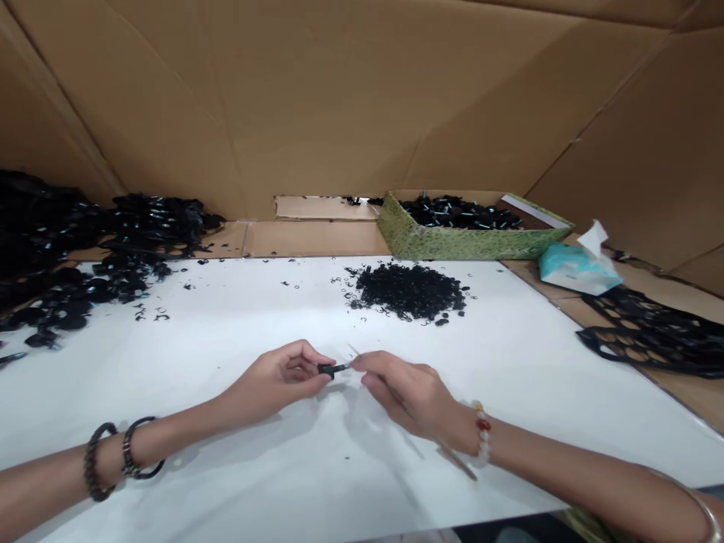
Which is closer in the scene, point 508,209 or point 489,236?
point 489,236

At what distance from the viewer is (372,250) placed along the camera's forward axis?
0.521 meters

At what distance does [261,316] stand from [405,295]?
22.9 cm

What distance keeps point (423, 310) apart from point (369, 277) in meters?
0.112

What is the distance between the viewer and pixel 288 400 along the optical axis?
0.206 meters

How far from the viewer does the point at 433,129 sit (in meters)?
0.504

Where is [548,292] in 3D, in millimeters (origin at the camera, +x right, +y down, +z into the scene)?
(334, 51, 501)

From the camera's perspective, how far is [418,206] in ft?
1.825

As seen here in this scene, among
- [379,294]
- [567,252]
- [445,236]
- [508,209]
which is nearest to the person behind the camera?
[379,294]

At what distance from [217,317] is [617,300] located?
0.670 meters

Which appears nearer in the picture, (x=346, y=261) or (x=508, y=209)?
(x=346, y=261)

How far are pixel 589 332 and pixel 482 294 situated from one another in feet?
0.493

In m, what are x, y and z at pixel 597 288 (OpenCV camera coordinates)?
(0.399, 0.039, 0.487)

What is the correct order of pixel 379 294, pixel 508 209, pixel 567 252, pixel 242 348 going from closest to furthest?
pixel 242 348 < pixel 379 294 < pixel 567 252 < pixel 508 209

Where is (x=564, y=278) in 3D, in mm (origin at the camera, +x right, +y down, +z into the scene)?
(352, 17, 492)

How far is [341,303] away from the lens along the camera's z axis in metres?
0.382

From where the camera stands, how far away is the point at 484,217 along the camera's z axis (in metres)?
0.543

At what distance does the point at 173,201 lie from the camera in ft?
1.400

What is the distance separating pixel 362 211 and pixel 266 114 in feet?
1.200

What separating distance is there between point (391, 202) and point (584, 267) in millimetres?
370

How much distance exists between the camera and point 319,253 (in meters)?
0.480

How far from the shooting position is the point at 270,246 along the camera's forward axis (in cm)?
46.8
